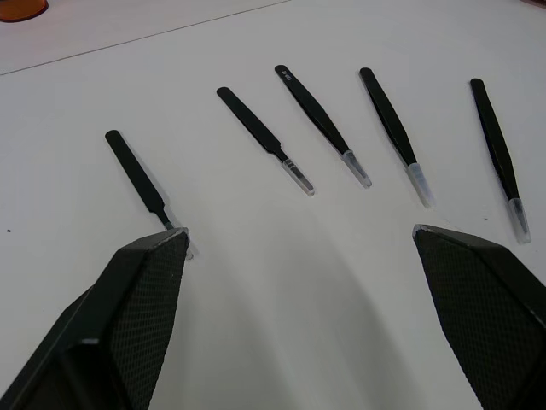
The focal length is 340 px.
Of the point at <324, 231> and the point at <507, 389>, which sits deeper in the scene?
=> the point at <324, 231>
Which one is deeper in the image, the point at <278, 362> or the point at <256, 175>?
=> the point at <256, 175>
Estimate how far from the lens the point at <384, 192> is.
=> 6.6 in
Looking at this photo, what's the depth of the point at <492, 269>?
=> 2.6 in
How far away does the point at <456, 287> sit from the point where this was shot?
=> 3.1 in
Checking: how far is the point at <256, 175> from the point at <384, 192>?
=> 2.6 in
